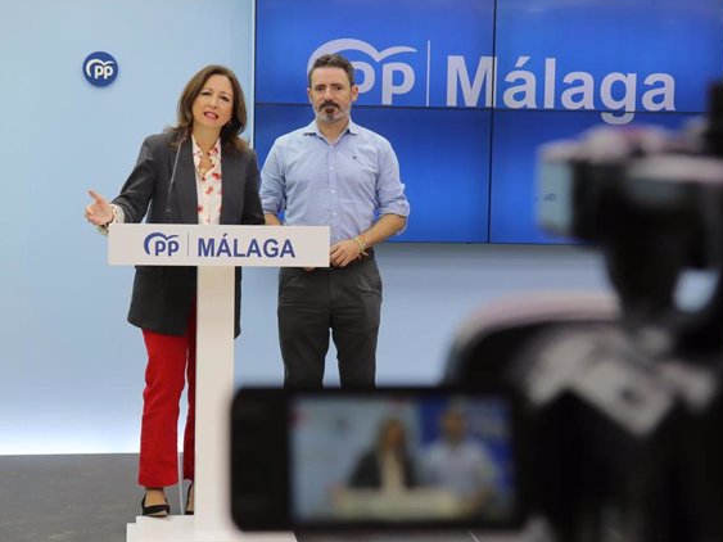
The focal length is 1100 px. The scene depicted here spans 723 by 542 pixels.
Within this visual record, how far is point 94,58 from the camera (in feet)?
14.9

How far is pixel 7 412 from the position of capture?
4714 millimetres

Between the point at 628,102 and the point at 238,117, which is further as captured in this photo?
the point at 628,102

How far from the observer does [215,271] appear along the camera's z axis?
10.8 ft

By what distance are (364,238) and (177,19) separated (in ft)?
5.08

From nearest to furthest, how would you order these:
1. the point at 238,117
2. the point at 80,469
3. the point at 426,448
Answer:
the point at 426,448 → the point at 238,117 → the point at 80,469

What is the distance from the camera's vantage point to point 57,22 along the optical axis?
178 inches

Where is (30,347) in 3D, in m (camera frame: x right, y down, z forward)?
(-1.40, 0.32, 4.68)

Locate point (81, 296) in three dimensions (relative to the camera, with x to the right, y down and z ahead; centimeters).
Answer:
(-117, 10, 464)

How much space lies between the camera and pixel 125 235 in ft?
9.96

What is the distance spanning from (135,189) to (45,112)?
1.39 metres

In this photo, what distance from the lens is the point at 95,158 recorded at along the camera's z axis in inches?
180

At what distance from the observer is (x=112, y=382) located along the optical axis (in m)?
4.72

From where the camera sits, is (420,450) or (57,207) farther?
(57,207)

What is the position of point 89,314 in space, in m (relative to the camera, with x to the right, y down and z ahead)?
(-1.14, 0.18, 4.65)

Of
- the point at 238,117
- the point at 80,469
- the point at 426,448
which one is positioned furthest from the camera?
the point at 80,469

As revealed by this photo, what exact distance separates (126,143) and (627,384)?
13.9ft

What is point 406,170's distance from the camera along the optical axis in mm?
4549

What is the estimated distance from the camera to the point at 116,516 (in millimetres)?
3792

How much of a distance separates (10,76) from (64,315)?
101 cm

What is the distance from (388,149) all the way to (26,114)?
167 cm

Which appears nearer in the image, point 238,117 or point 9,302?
point 238,117

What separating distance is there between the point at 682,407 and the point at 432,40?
4140mm
